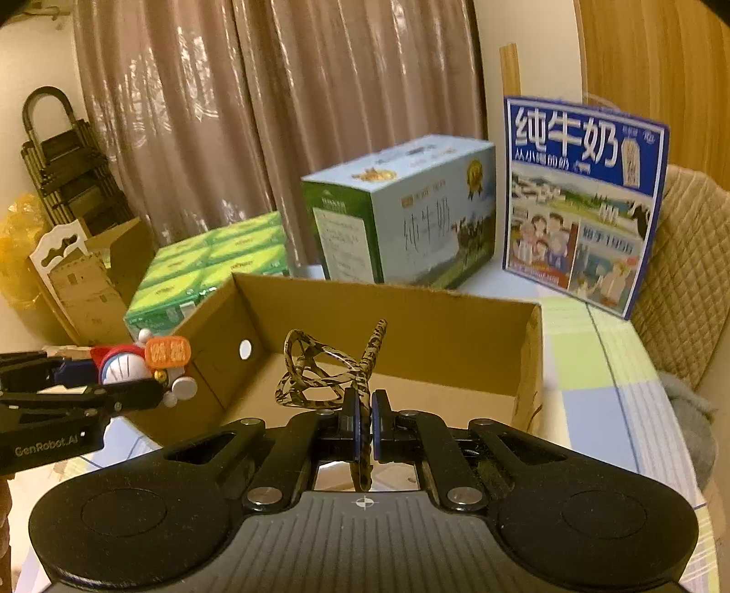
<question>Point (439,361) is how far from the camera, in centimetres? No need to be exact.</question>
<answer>About 35 centimetres from the camera.</answer>
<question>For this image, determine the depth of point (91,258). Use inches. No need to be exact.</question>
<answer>Depth: 33 inches.</answer>
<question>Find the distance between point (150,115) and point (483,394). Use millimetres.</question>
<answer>That's roughly 1720 millimetres.</answer>
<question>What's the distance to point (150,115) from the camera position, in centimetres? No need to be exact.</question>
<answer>It's 115 centimetres away.</answer>
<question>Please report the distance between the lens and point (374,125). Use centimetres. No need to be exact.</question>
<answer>Roughly 115 centimetres.</answer>
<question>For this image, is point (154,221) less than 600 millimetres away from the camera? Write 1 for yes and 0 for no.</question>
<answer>0</answer>
